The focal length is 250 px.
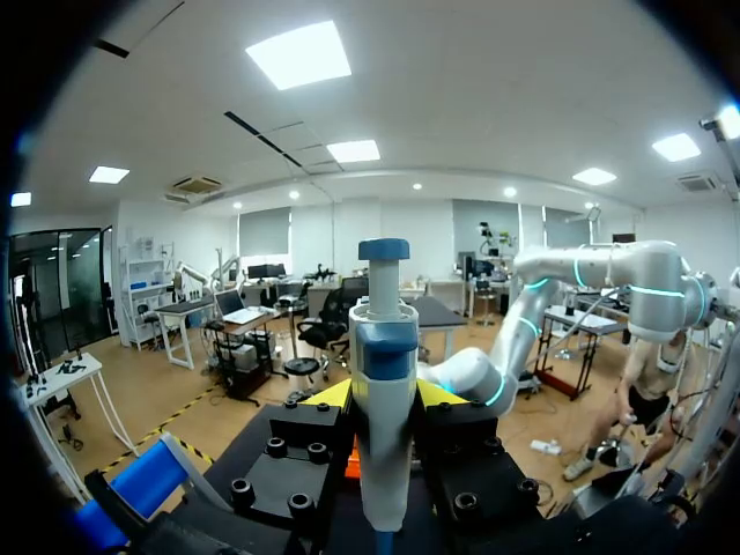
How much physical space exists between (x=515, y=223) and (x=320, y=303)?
470.2 centimetres

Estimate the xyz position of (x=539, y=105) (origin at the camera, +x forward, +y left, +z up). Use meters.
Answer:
(1.363, -1.395, 1.618)

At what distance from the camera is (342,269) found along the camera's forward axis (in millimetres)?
5326

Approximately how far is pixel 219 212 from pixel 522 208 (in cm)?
723.5

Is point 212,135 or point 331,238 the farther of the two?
point 331,238

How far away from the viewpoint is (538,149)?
88.46 inches

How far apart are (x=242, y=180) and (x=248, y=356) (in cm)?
289.5

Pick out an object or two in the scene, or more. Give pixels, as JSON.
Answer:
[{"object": "pipette", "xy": [385, 347]}]

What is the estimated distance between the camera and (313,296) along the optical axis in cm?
399.4

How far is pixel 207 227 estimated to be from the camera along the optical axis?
4547 mm

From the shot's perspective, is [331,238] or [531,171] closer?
[531,171]

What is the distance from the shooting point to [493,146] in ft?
8.048

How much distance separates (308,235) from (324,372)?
11.880ft

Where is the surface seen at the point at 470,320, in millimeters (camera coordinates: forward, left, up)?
(4574, -1735, -632)

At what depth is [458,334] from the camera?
3789 mm

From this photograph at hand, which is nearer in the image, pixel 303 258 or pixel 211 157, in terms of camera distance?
pixel 211 157

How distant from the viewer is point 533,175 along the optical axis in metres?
3.154

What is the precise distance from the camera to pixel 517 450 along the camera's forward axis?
1217 millimetres
